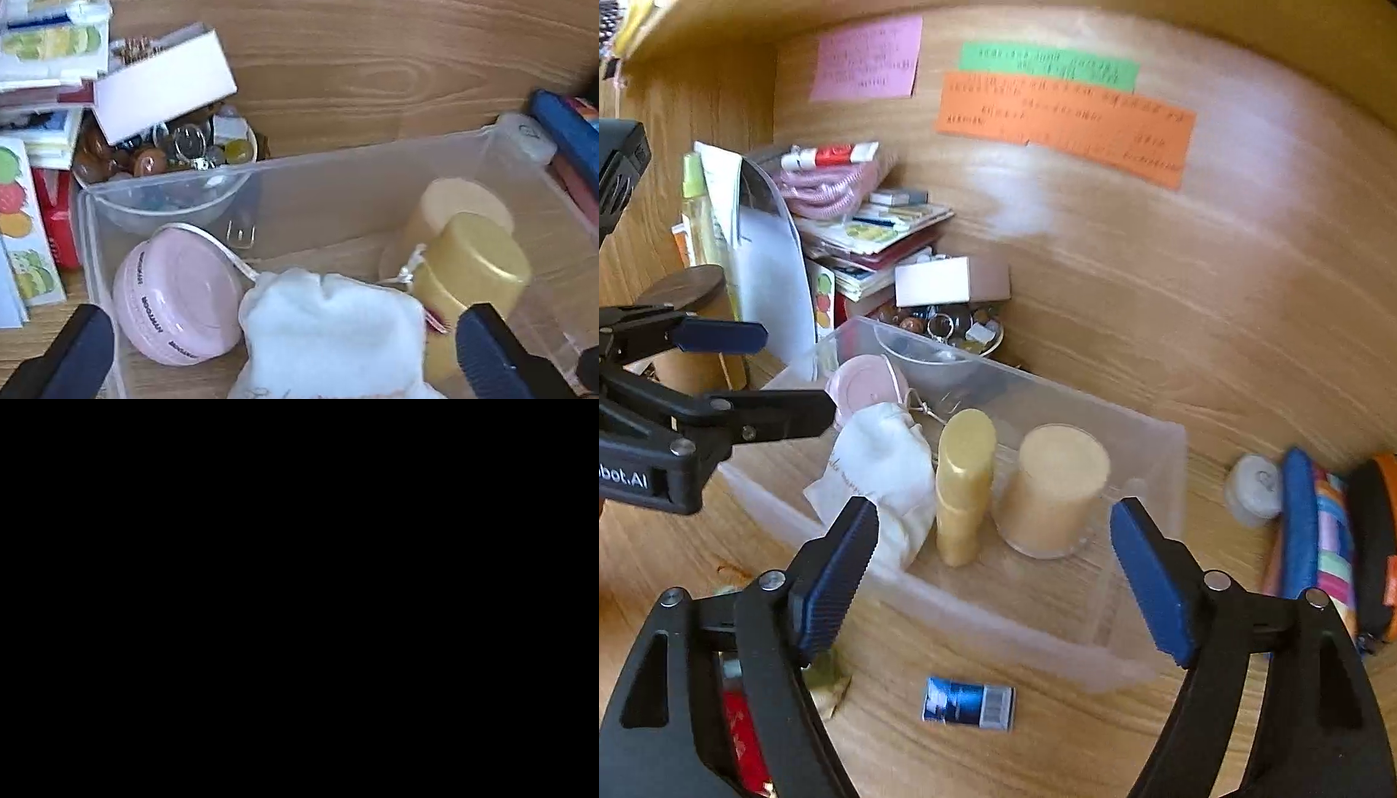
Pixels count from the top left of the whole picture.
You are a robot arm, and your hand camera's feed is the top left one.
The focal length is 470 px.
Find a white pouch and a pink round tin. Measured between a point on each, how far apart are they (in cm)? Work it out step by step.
White pouch: at (332, 390), depth ≈ 16.7 cm
Pink round tin: at (176, 292), depth ≈ 18.5 cm
Gap in the image plane ≈ 7.2 cm
Depth gap = 18.5 - 16.7 = 1.8 cm
Straight-line distance = sqrt(gap in the image plane^2 + depth gap^2) = sqrt(7.2^2 + 1.8^2) = 7.4 cm
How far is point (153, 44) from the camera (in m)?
0.252
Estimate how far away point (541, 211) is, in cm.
25.8
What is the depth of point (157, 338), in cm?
18.0
